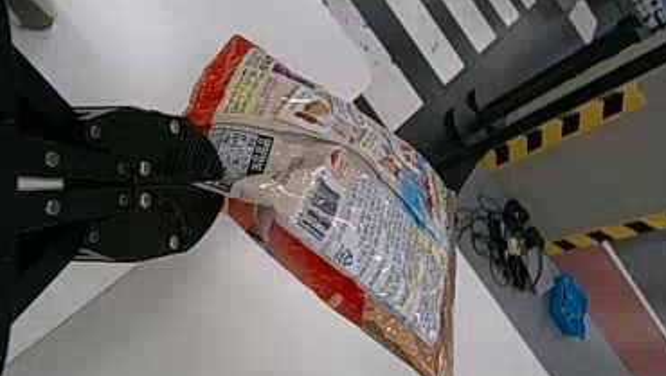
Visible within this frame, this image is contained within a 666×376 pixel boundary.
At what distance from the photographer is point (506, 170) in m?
2.179

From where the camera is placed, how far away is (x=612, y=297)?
2762 mm

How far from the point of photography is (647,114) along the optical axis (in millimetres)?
1678

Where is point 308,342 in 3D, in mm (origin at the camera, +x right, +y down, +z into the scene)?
(-21, 134, 339)

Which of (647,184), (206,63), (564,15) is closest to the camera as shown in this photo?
(206,63)

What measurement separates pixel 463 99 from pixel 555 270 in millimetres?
1131

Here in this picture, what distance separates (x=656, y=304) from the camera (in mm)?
3223

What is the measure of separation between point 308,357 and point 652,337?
373.3cm

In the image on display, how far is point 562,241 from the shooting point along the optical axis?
2.168 m

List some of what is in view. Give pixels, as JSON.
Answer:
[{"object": "red-edged snack bag", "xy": [344, 202]}]

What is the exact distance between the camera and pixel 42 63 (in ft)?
0.937

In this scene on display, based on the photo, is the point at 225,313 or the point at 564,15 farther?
the point at 564,15

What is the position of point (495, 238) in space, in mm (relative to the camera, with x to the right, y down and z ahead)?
(827, 256, 1961)

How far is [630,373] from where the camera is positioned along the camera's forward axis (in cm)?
243.9

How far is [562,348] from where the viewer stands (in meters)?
2.021

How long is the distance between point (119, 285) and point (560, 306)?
2282 mm

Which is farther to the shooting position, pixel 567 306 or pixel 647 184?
pixel 567 306

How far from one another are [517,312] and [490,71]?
5.729ft
